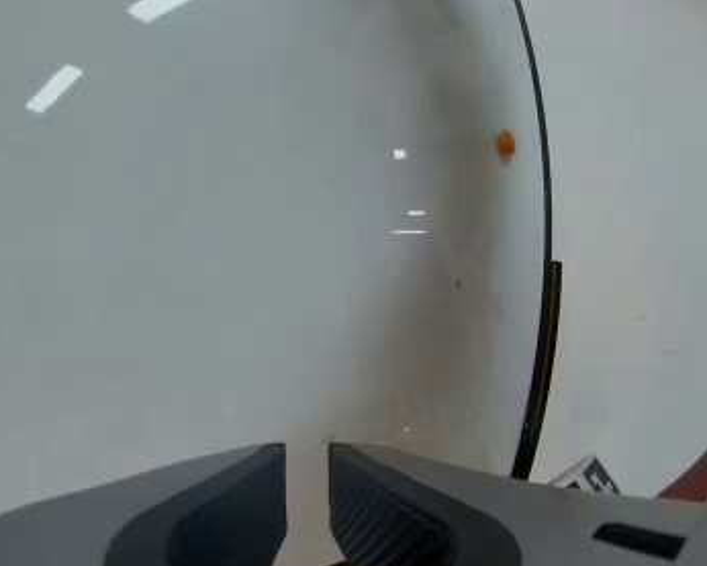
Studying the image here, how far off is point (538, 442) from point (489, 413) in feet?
0.518

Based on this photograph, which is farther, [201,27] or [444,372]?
[444,372]

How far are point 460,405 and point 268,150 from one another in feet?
0.963

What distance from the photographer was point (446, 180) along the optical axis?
0.905ft

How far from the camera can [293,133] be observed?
19.3cm

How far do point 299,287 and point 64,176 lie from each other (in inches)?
6.12

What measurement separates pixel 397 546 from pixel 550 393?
0.460 metres

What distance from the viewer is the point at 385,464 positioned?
0.276ft

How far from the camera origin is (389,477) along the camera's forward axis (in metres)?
0.078

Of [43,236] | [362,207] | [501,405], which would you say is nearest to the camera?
[43,236]

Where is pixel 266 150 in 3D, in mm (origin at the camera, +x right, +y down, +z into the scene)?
(-54, -86, 184)

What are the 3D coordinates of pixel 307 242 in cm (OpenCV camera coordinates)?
(-3.0, -2.7, 20.2)

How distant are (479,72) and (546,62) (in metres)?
0.372

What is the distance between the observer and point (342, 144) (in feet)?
0.704

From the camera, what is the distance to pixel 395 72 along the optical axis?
0.796ft

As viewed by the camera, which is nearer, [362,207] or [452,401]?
[362,207]

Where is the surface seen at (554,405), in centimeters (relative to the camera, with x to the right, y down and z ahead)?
(31.7, 18.7, 42.6)

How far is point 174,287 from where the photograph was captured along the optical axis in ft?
0.515

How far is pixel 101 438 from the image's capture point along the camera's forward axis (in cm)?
13.2

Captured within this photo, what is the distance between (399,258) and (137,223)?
186mm

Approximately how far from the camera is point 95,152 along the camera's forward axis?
129 mm

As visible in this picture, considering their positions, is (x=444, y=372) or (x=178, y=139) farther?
(x=444, y=372)

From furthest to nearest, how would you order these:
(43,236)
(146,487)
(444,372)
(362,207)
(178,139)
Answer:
(444,372) → (362,207) → (178,139) → (43,236) → (146,487)
